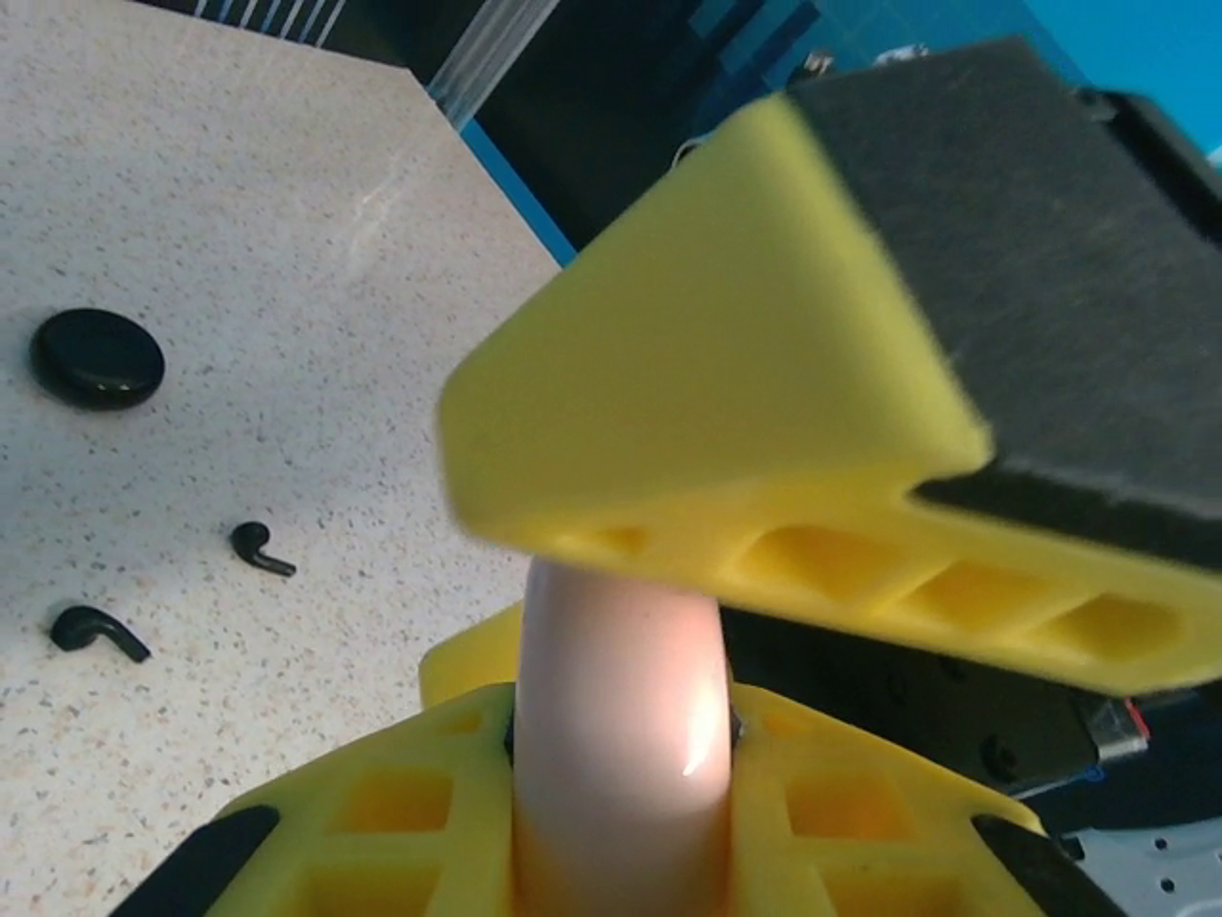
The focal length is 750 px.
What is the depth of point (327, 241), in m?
0.491
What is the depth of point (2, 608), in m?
0.257
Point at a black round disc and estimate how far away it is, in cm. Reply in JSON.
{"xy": [96, 358], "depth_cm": 31.2}
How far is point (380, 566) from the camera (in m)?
0.376
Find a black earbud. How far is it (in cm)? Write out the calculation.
Pixel: (252, 535)
Opposite edges: (240, 524), (275, 574)
Size in the image = √((275 − 240)² + (574 − 524)²) = 61 px
Physical size ≈ 2.7 cm
Depth = focal length × physical size / size in the image = 750 × 2.7 / 61 = 33.2 cm
